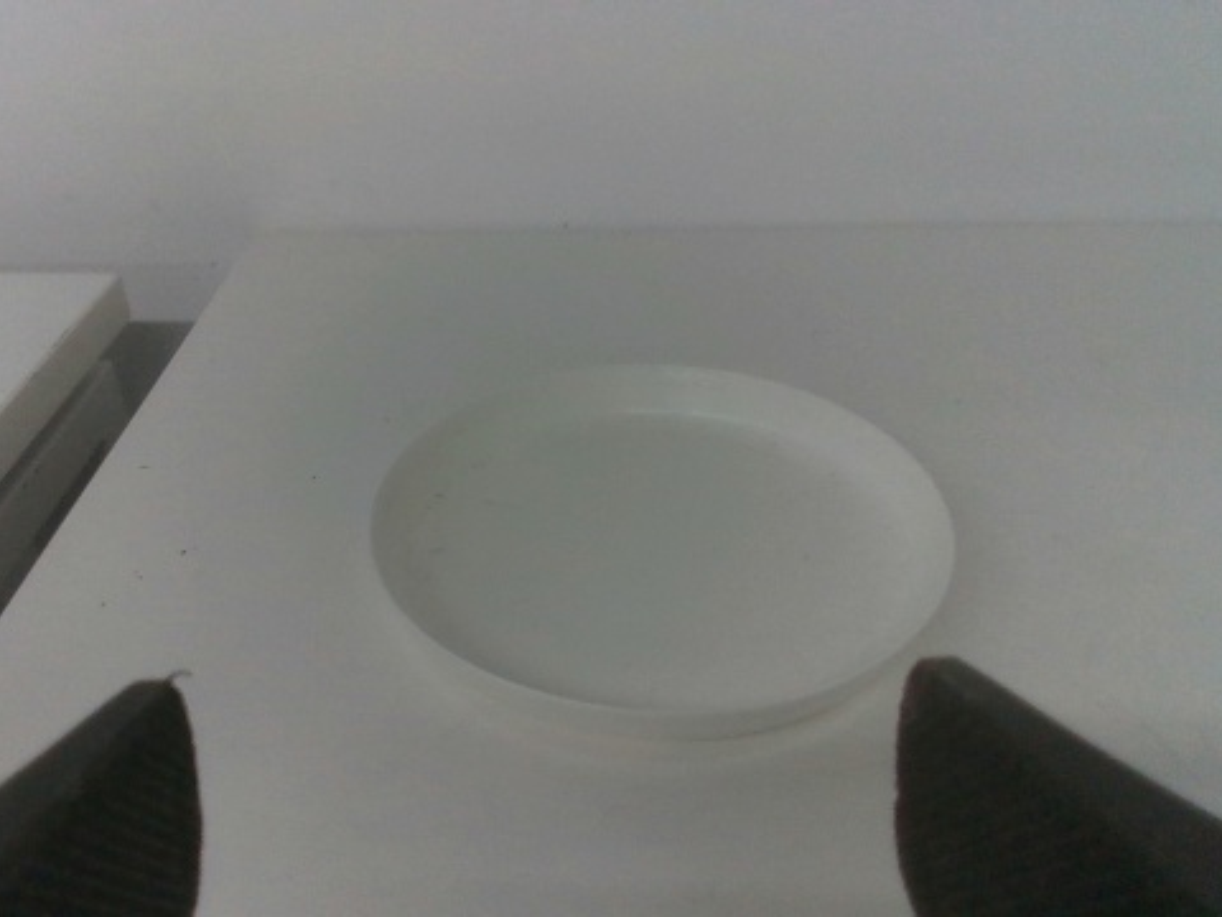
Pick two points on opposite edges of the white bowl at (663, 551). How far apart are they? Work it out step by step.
Physical size ≈ 18.4 cm
Opposite edges: (398, 460), (925, 625)
Apparent size = √((925 - 398)² + (625 - 460)²) = 552 px
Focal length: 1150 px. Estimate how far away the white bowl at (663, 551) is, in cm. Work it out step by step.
Depth = focal length · physical size / apparent size = 1150 · 18.4 / 552 = 38.3 cm
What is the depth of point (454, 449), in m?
0.430
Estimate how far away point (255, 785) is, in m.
0.309
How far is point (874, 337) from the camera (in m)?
0.501
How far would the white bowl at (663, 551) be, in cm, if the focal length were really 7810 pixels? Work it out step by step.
Depth = focal length · physical size / apparent size = 7810 · 18.4 / 552 = 260.3 cm
